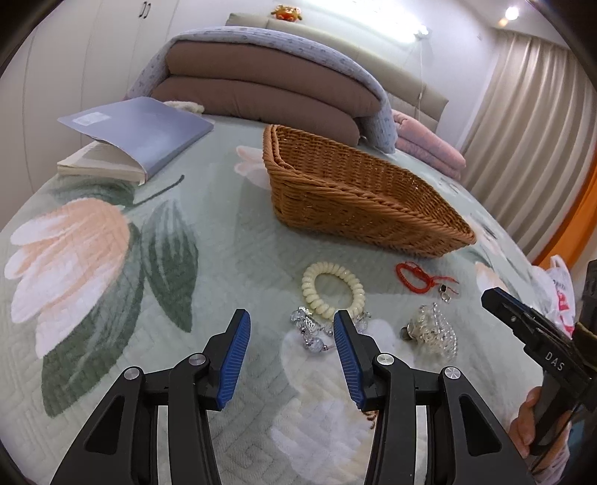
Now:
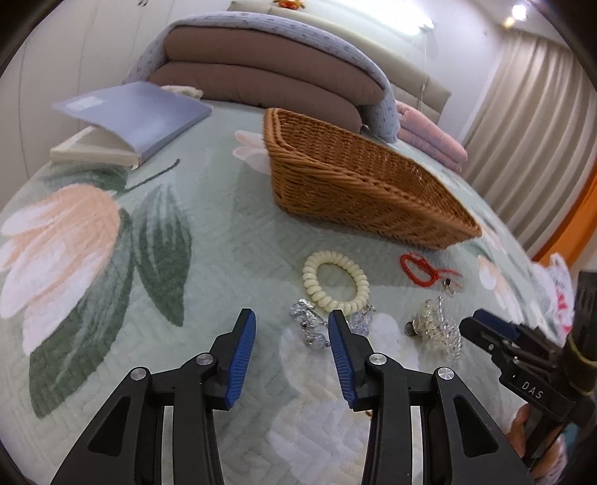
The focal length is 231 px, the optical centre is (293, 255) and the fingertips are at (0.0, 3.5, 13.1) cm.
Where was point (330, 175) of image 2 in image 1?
[326, 191]
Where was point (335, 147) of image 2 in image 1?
[333, 161]
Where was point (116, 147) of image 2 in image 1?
[122, 163]
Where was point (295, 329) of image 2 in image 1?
[295, 335]
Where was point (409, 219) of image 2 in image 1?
[404, 229]
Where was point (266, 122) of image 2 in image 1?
[265, 140]
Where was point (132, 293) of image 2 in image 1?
[143, 302]
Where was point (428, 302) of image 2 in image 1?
[422, 308]
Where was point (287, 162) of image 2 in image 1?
[285, 180]
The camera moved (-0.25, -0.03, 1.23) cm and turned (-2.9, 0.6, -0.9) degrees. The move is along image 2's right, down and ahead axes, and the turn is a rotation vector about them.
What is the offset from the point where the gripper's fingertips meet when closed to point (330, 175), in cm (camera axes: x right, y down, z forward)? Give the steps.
In image 1: (326, 191)
Lens distortion: small
Without the rotation = (326, 191) rotated by (2.9, -0.6, 0.9) degrees = (325, 179)
Shift in x = 325 - 330 = -5 px, too small to triangulate
Depth by eye ~ 14.9 cm
Right of the camera ~ 2.5 cm
Down from the camera ~ -5.4 cm
From the fingertips = (right, down, depth) - fingertips = (2.5, -5.4, 14.9) - (0.0, 3.5, 13.1) = (2.5, -8.9, 1.8) cm
Between the fingers? no
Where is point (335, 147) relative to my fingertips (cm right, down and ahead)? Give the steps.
In image 1: (333, 161)
Lens distortion: small
Without the rotation = (333, 161) rotated by (2.9, -0.6, 0.9) degrees = (333, 148)
Shift in x = 333 - 335 = -2 px, too small to triangulate
Depth by eye ~ 30.1 cm
Right of the camera ~ 6.0 cm
Down from the camera ~ -15.4 cm
From the fingertips = (right, down, depth) - fingertips = (6.0, -15.4, 30.1) - (0.0, 3.5, 13.1) = (6.0, -18.9, 17.0) cm
Between the fingers? no
